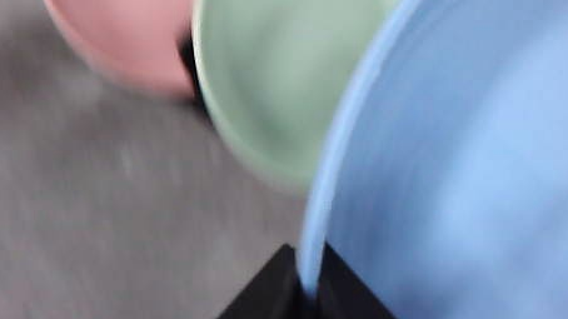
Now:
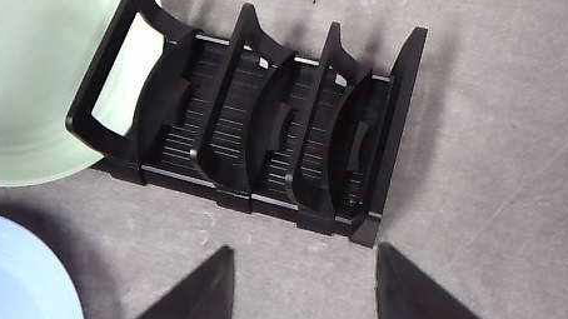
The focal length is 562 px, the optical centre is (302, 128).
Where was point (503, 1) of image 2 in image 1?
out of view
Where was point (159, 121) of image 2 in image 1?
hidden
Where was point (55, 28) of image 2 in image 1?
[343, 65]
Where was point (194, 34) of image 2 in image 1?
hidden
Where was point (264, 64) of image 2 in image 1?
hidden
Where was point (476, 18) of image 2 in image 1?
out of view
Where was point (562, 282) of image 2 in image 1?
out of view
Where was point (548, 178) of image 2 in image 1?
out of view
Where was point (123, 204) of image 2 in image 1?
hidden
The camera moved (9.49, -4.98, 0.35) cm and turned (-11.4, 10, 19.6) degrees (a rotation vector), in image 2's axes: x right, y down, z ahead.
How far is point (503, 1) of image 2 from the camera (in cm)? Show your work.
Match in image 1: out of view, so can't triangulate
Depth ≈ 42.1 cm
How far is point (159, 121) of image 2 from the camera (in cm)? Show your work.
Match in image 1: hidden, so can't triangulate
Depth ≈ 38.0 cm
